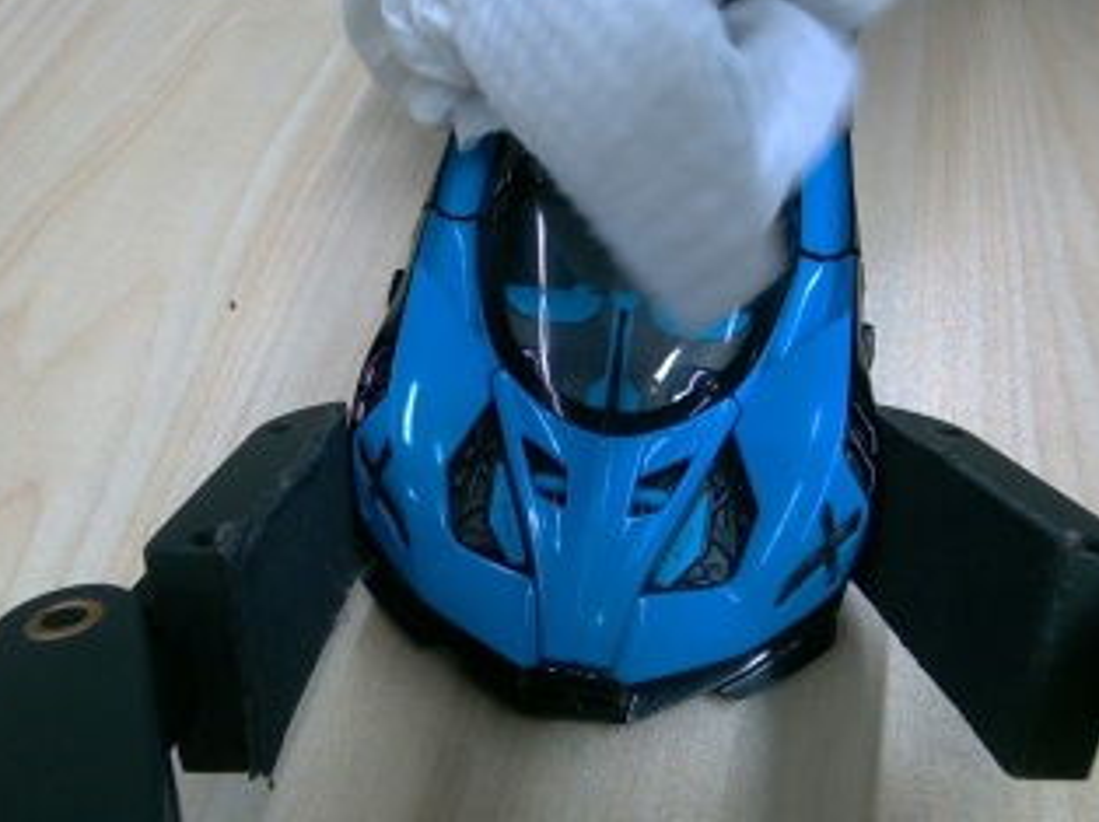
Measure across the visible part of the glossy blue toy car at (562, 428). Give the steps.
True size ≈ 5.9 cm
Edge pixels: (351, 426), (869, 431)
Size in pixels = √((869 - 351)² + (431 - 426)²) = 518 px
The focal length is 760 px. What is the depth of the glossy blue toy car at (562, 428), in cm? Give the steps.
Depth = focal length × true size / size in pixels = 760 × 5.9 / 518 = 8.7 cm
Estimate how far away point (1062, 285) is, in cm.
13.1
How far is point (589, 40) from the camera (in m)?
0.082
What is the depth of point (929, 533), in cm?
7.7
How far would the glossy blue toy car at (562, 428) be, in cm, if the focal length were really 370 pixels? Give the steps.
Depth = focal length × true size / size in pixels = 370 × 5.9 / 518 = 4.2 cm
